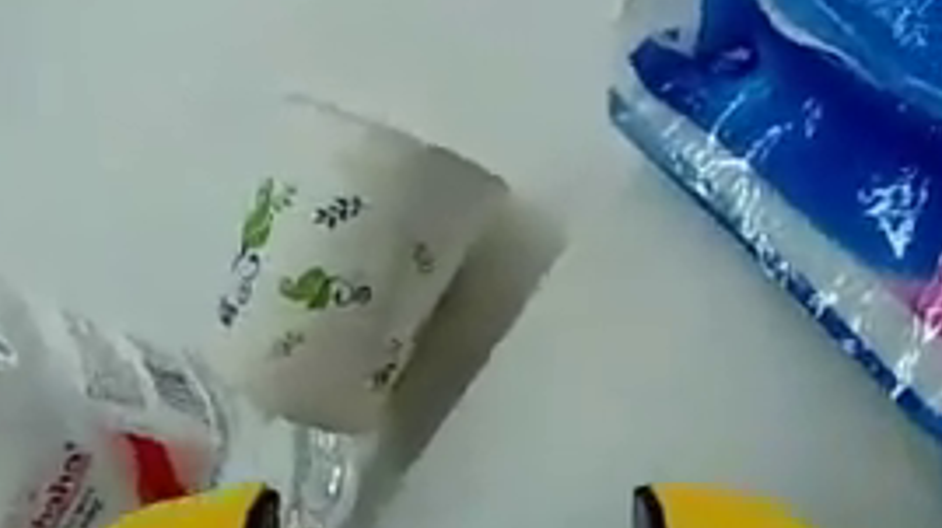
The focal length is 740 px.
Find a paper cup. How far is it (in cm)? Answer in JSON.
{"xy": [351, 264], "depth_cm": 17.7}
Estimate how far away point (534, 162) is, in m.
0.227
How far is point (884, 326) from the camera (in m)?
0.137
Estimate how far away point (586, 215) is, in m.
0.210
